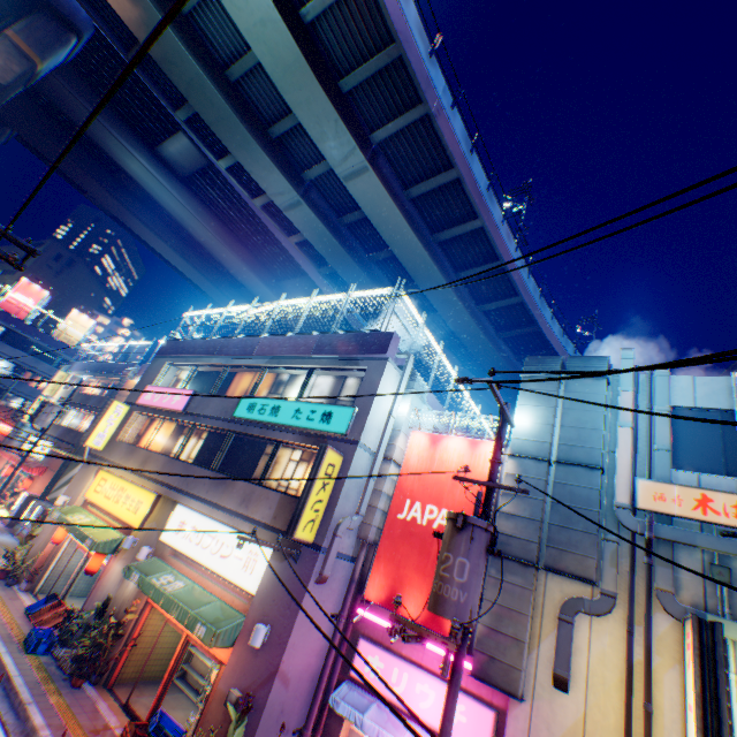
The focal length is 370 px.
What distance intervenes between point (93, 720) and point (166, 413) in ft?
35.4

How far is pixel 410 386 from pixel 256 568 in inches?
287

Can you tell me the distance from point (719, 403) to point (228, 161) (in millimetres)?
26942

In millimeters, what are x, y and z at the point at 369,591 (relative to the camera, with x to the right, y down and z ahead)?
(16, 6113, 10109)

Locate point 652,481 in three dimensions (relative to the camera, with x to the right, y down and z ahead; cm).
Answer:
(637, 255, 827)

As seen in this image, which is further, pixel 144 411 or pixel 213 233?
pixel 213 233

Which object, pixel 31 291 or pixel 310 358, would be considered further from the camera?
pixel 31 291

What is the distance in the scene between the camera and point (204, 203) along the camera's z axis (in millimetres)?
29938

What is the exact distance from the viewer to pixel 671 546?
7629mm

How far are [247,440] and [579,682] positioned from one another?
1206 cm

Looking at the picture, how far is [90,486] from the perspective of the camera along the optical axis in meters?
17.6

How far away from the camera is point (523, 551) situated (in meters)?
8.65

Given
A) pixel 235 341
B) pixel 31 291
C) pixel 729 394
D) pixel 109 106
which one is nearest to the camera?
pixel 729 394

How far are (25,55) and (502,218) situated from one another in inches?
1054

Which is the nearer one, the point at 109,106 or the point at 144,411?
the point at 144,411

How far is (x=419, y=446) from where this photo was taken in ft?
38.4

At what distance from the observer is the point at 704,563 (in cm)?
742

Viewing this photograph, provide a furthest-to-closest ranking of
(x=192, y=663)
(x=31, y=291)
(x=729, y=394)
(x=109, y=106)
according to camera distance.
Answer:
(x=31, y=291)
(x=109, y=106)
(x=192, y=663)
(x=729, y=394)

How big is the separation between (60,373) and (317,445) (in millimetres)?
36324

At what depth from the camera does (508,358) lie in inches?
1237

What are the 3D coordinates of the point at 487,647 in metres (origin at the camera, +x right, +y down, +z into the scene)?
(2.60, 6.08, 8.02)

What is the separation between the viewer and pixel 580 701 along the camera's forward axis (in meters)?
7.24

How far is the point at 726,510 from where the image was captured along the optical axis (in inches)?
293
